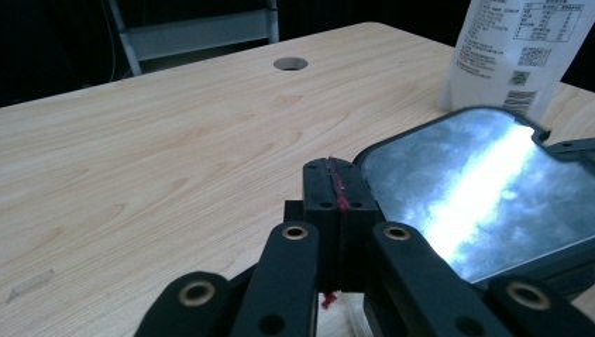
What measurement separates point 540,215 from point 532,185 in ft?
0.034

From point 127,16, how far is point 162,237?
149.3cm

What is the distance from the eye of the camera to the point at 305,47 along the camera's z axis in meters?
0.488

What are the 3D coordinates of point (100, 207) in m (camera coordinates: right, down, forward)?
(-0.150, 0.030, 0.232)

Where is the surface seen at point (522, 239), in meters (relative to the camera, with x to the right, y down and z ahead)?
(0.063, 0.020, 0.085)

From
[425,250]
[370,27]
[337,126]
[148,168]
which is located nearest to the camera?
[425,250]

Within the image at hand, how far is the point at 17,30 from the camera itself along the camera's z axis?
109.4cm

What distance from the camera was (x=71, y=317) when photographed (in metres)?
0.171

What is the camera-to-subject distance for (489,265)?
0.270ft

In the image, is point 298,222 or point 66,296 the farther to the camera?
point 66,296

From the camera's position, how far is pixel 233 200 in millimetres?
238

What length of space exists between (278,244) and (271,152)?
219 millimetres

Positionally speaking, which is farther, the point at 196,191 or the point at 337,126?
the point at 337,126

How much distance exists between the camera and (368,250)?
0.249 ft

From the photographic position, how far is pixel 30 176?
25.8 centimetres

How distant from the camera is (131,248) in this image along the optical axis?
8.07 inches

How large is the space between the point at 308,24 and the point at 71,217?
4.966 ft

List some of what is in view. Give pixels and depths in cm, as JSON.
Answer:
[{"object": "shiny lid", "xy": [465, 184], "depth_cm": 10.0}, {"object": "carton", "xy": [515, 47], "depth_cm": 25.6}]
